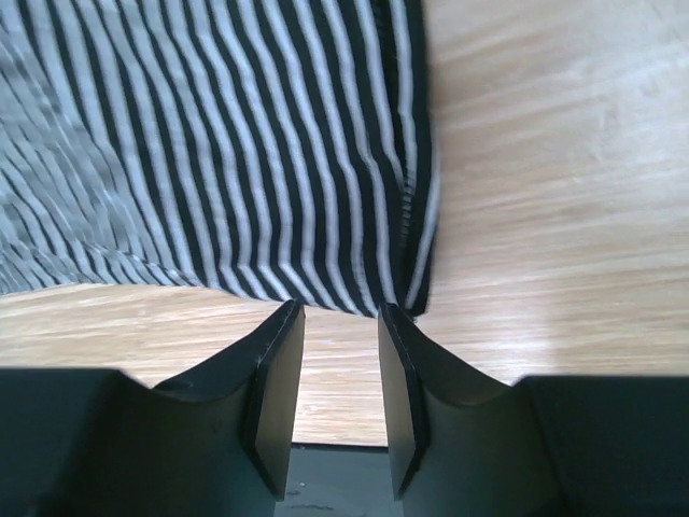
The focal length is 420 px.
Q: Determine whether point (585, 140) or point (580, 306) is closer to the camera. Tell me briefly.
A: Pretty sure it's point (585, 140).
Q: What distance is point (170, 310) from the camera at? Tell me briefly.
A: It's 23.9 cm away.
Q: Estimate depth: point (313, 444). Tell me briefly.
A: 26.2 cm.
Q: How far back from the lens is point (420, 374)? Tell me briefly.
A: Depth: 8.2 cm.
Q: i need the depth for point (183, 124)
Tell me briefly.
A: It's about 17.3 cm away.
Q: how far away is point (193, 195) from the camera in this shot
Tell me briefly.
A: The depth is 18.8 cm.
